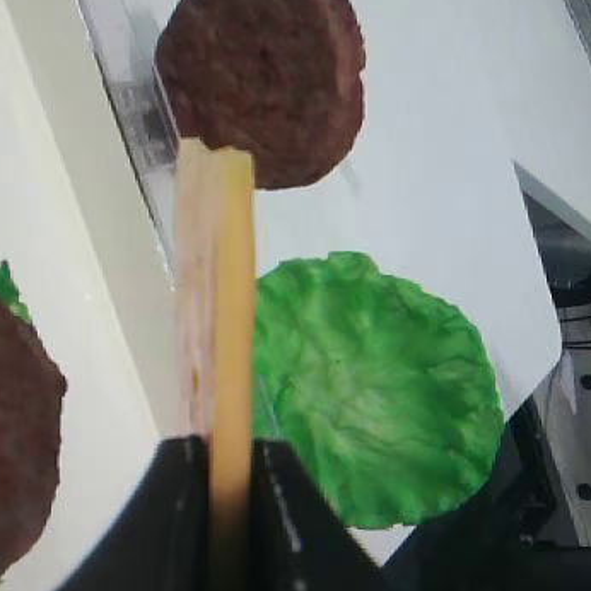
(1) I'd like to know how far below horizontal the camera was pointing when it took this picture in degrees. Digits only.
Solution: 35
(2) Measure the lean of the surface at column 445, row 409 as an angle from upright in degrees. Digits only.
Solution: 4
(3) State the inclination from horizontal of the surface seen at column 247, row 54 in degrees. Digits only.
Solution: 86
